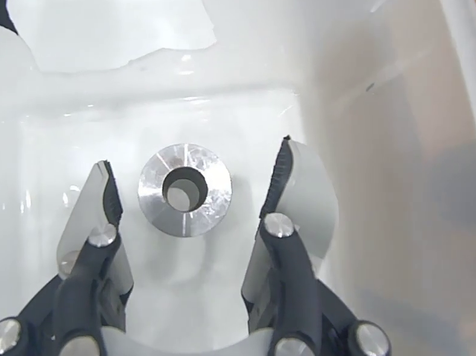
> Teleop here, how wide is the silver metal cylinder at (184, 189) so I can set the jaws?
3.7 centimetres
